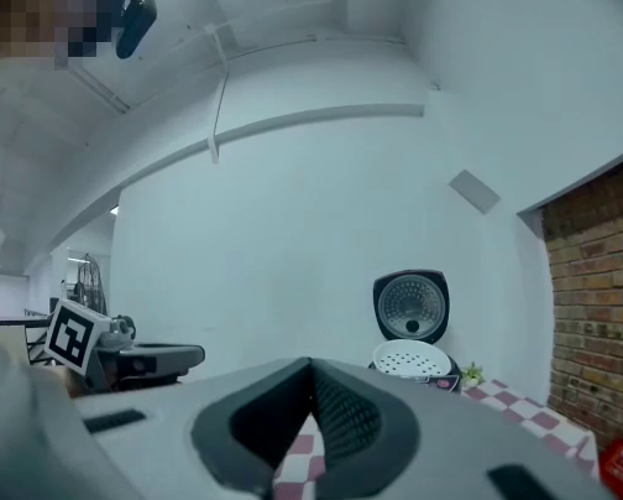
Compare the depth of the tray at (411, 358) and the spot at (333, 340); which is closer to the camera? -> the tray at (411, 358)
What's the depth to the spot at (451, 159)? -> 73 cm
distance camera the spot at (208, 375) -> 75 cm
I want to know how far the spot at (240, 350) is from the camera. -> 75 cm
Estimate the distance from the camera to the spot at (360, 149). -> 88 cm
Say whether the spot at (202, 297) is located less than 200 cm from the camera that shot this. Return a boolean. -> true
How far is the spot at (240, 350) to the tray at (411, 358)? -> 71 cm
